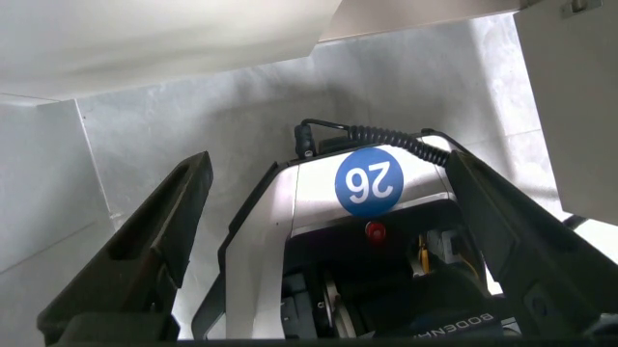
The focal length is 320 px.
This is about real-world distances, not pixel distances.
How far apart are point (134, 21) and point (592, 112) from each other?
0.637 meters

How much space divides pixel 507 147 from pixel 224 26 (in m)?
0.687

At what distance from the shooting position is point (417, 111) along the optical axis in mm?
677

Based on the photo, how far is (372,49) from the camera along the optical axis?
64.0 cm

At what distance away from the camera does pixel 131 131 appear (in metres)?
0.609

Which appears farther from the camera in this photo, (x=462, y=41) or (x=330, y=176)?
(x=462, y=41)

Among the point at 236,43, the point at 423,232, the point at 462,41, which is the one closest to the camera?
the point at 236,43

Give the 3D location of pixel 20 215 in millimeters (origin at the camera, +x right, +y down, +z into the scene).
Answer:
(-396, 53, 427)

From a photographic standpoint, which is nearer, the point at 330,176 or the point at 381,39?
the point at 330,176

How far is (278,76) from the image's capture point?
2.050 ft

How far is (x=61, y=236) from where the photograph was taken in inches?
19.45

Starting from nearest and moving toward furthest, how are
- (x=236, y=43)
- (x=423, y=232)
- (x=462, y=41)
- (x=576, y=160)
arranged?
(x=236, y=43) < (x=423, y=232) < (x=576, y=160) < (x=462, y=41)

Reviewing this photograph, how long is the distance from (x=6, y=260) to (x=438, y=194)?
58.0 cm

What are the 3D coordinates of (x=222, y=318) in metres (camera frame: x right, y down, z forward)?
(-0.133, 0.220, 0.485)

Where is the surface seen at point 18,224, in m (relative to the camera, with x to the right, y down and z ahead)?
(-0.394, 0.064, 0.423)

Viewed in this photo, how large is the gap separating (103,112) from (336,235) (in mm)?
501

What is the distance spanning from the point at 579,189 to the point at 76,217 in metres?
0.909

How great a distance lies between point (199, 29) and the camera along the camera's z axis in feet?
0.957

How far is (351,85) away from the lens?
2.126ft

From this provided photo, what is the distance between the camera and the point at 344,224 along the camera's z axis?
442 mm

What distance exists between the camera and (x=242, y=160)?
0.648 metres

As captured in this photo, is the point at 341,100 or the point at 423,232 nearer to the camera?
the point at 423,232

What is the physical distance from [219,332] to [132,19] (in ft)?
1.499
